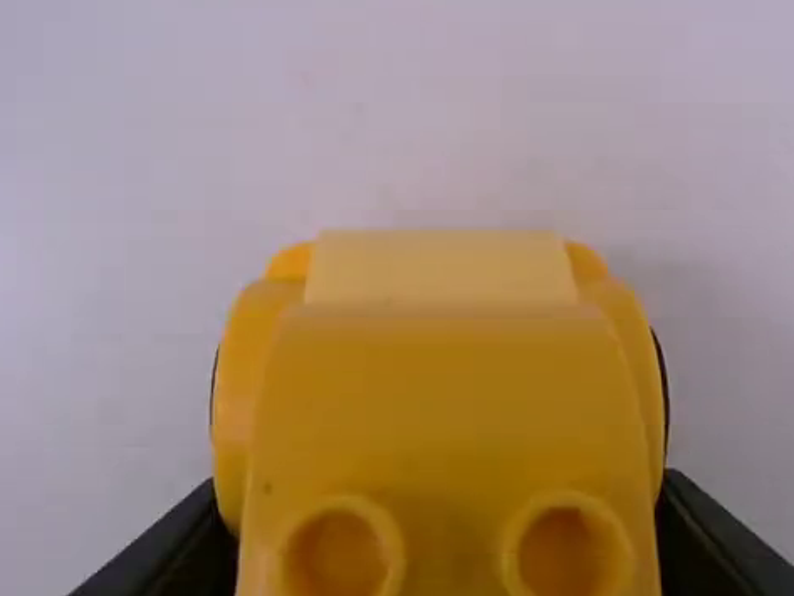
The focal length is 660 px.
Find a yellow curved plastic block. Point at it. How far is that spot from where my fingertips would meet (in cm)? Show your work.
Where the fingertips would meet: at (453, 513), depth ≈ 9.5 cm
Yellow curved plastic block: at (437, 427), depth ≈ 6.8 cm
Ahead = object depth − fingertip depth = 6.8 − 9.5 = -2.7 cm
Right of the fingertips ≈ -0.2 cm
Down from the fingertips ≈ -1.9 cm
Total distance = √(ahead² + right² + down²) = √((-2.7)² + (-0.2)² + (-1.9)²) = 3.3 cm
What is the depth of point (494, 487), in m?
0.07
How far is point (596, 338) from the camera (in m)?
0.07
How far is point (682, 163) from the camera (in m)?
0.11
